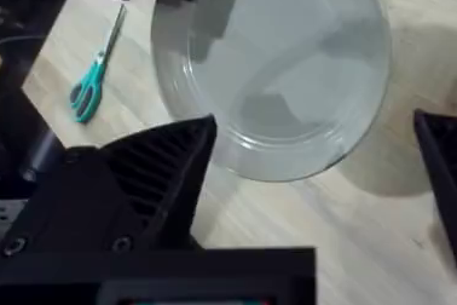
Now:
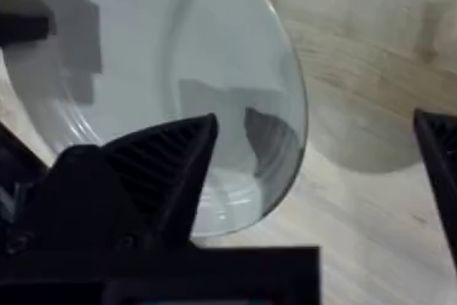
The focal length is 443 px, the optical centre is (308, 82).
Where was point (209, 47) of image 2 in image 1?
[317, 33]
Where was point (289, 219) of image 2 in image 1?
[294, 224]
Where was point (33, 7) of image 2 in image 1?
out of view
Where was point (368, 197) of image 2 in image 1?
[375, 217]
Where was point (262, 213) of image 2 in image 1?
[325, 165]
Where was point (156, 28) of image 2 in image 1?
[279, 12]
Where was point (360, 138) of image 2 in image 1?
[380, 164]
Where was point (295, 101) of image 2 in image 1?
[378, 80]
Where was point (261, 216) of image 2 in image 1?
[324, 167]
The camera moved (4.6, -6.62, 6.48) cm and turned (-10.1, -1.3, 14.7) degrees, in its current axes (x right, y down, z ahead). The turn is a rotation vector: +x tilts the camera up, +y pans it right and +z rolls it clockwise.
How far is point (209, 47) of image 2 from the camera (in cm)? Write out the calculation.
Same point in image 1: (317, 33)
Lens distortion: small
With the camera's turn undone = (317, 33) rotated by (10.1, 1.3, -14.7) degrees = (304, -50)
Disparity in y = -50 - 47 = -97 px
Pixels from centre = -50 - 82 = -132 px
Depth = (focal length × move down - pixels from centre × move ahead) / disparity = (443 × (-6.62) - (-132) × 6.48) / (-97) = (-2932.66 - (-855.36)) / (-97) = -2077.3 / (-97) = 21.4 cm
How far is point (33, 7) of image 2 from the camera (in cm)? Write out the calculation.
Same point in image 1: out of view, so can't triangulate
Depth by eye ≈ 22.8 cm
